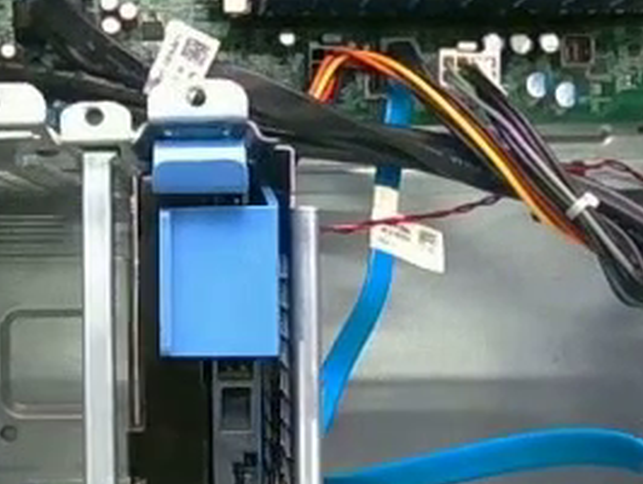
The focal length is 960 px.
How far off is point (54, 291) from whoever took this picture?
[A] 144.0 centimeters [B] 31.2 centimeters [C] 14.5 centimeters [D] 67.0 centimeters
B
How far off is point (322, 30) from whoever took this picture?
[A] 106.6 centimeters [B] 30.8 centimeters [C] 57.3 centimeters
B
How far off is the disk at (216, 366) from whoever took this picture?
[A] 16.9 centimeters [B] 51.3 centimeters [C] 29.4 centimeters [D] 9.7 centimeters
A
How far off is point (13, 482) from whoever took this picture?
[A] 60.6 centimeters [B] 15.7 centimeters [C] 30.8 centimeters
C
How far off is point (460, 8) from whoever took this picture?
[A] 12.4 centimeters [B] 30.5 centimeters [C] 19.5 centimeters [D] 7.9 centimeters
B
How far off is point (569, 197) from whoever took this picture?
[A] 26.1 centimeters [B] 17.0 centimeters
A
